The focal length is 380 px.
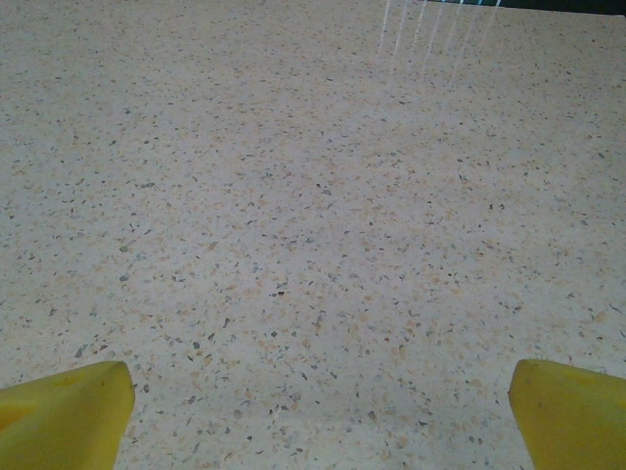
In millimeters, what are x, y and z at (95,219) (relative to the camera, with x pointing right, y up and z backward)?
(-115, 10, -200)

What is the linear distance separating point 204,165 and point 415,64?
19.6cm

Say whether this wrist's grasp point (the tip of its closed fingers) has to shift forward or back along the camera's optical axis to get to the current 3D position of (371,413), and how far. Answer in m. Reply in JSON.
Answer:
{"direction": "forward", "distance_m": 0.057}

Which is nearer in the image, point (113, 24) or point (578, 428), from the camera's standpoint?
point (578, 428)

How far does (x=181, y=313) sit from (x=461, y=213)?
0.513ft

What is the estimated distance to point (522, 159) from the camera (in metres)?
0.246

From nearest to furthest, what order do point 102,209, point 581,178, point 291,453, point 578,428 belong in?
point 578,428 < point 291,453 < point 102,209 < point 581,178

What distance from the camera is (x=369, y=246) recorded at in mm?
199

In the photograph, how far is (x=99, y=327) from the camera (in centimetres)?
16.5

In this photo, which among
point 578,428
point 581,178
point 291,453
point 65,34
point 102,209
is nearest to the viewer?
point 578,428

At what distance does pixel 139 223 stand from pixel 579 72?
359 millimetres

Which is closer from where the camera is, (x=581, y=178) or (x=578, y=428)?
(x=578, y=428)

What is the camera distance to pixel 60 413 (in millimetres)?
69

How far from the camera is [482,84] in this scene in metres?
0.297

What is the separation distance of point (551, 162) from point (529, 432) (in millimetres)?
213

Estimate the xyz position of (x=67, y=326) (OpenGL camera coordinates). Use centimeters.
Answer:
(-10.8, -3.8, -16.5)

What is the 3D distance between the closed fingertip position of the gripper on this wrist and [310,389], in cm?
6.7

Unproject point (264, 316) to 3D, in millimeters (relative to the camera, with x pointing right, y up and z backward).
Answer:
(-22, -35, -172)

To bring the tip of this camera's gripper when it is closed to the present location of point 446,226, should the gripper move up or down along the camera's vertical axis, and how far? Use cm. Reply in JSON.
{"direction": "up", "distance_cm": 4.1}

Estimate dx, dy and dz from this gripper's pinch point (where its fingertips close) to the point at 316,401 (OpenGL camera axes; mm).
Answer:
(-1, -30, -58)

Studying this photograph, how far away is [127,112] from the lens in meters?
0.255

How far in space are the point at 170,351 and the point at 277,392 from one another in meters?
0.048

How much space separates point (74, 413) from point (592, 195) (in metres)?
0.272

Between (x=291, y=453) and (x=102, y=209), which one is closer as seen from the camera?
(x=291, y=453)

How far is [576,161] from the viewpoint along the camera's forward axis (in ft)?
0.814

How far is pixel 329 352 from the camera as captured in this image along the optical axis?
164 mm

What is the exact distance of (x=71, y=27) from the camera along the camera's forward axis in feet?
1.046
